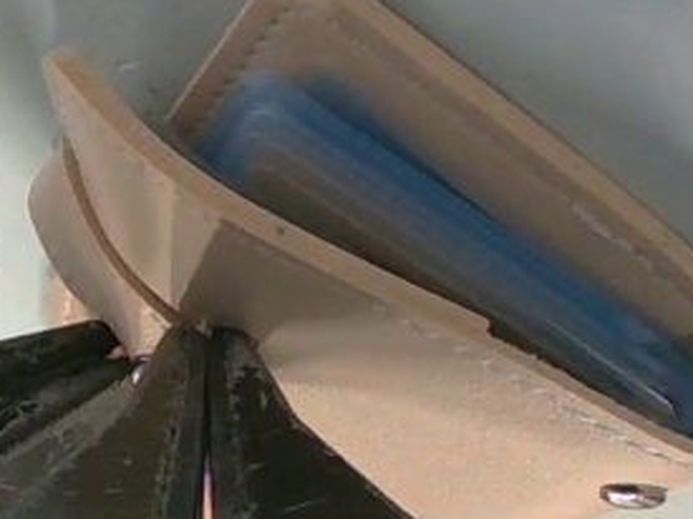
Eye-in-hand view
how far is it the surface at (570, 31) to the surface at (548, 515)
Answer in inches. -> 2.5
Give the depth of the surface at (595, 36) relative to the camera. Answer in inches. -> 3.9
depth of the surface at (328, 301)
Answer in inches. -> 4.8
